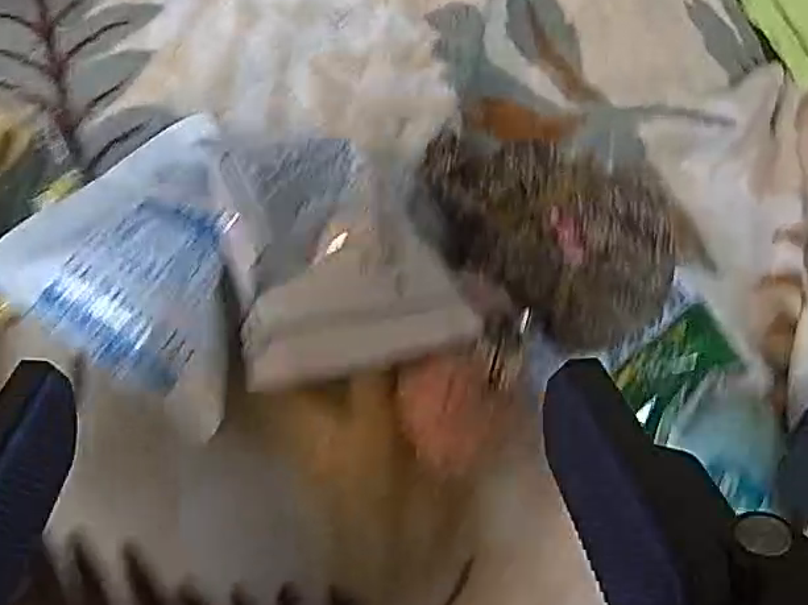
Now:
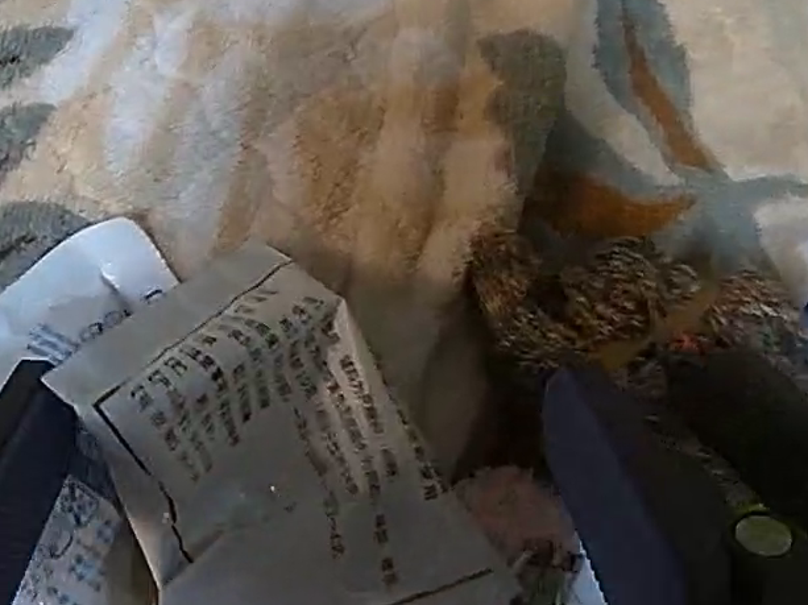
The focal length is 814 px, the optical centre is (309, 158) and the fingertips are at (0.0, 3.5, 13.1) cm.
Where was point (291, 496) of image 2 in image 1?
[333, 249]
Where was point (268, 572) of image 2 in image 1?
[317, 298]
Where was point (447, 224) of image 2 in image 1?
[413, 122]
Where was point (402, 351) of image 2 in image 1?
[390, 196]
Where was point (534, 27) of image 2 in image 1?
[462, 0]
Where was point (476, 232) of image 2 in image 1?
[432, 126]
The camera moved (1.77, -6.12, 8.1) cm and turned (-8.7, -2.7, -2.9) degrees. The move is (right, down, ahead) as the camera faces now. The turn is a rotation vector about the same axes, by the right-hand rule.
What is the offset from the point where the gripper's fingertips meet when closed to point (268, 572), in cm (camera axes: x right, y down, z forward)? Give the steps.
In image 1: (317, 298)
Lens distortion: too large to triangulate
Estimated depth ≈ 11.1 cm
Right of the camera ≈ -0.6 cm
Down from the camera ≈ 6.2 cm
From the fingertips = (right, down, depth) - fingertips = (-0.6, 6.2, 11.1) - (0.0, 3.5, 13.1) = (-0.6, 2.7, -2.0) cm
Between the fingers? no
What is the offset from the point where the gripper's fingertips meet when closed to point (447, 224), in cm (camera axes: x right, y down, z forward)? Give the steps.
In image 1: (413, 122)
Lens distortion: small
Without the rotation = (413, 122) rotated by (8.7, 2.7, 2.9) degrees = (459, 2)
Disparity in y = 2 - 224 = -222 px
Pixels from centre = 2 - 158 = -156 px
Depth = (focal length × move down - pixels from centre × move ahead) / disparity = (814 × (-6.12) - (-156) × 8.1) / (-222) = (-4981.68 - (-1263.6)) / (-222) = -3718.08 / (-222) = 16.7 cm
Right of the camera = (x - centre x) × depth / focal length = (447 - 309) × 16.7 / 814 = 2.8 cm
Down from the camera = (y - centre y) × depth / focal length = (224 - 158) × 16.7 / 814 = 1.4 cm
From the fingertips = (right, down, depth) - fingertips = (2.8, 1.4, 16.7) - (0.0, 3.5, 13.1) = (2.8, -2.1, 3.6) cm
Between the fingers? no
